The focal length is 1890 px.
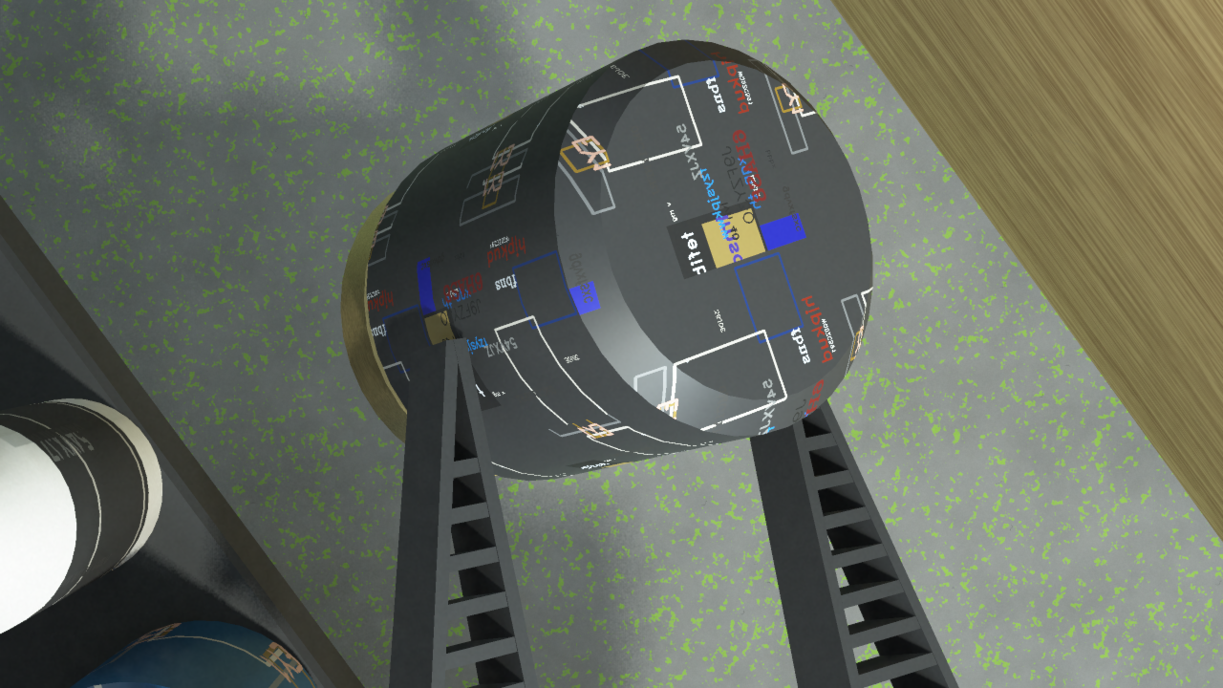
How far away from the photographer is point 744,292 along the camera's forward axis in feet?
1.170

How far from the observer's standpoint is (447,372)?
1.197 feet

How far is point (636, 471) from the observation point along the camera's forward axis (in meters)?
1.162

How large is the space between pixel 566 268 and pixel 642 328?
0.69 inches

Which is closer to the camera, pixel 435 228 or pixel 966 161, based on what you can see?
pixel 435 228

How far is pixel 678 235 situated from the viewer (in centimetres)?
35.0

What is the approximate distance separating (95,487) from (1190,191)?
492 millimetres

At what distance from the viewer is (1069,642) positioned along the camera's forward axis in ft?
3.822

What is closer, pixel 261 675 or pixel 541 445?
pixel 541 445

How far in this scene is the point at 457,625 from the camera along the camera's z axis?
3.821 feet

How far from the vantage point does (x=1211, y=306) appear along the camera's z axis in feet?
2.766

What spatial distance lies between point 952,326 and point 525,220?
840 millimetres

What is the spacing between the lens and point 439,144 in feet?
3.791

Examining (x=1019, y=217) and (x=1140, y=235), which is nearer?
(x=1140, y=235)

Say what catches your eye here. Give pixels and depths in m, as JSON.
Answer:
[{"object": "jar", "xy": [623, 266], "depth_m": 0.341}]

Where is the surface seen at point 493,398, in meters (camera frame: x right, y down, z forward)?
(-0.023, 0.011, 0.376)

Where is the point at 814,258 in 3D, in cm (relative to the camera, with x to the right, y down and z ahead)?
(4.0, -1.7, 36.9)

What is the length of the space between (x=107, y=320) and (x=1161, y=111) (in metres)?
0.680
